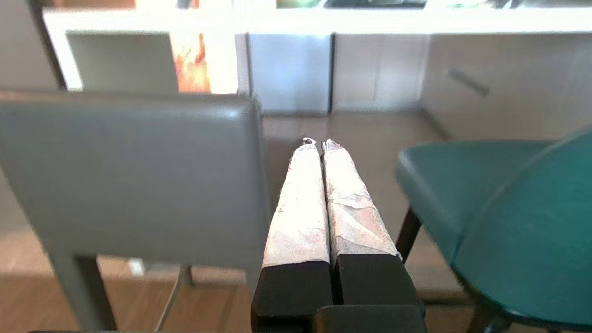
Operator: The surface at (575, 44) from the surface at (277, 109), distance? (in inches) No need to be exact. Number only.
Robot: 74
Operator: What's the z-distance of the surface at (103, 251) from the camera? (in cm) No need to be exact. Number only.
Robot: 47
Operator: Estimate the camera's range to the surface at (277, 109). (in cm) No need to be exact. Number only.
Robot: 259
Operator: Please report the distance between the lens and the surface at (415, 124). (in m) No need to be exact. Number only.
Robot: 2.34
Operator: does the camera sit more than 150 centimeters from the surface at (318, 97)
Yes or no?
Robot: yes
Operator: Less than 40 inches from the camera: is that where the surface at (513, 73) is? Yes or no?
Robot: no
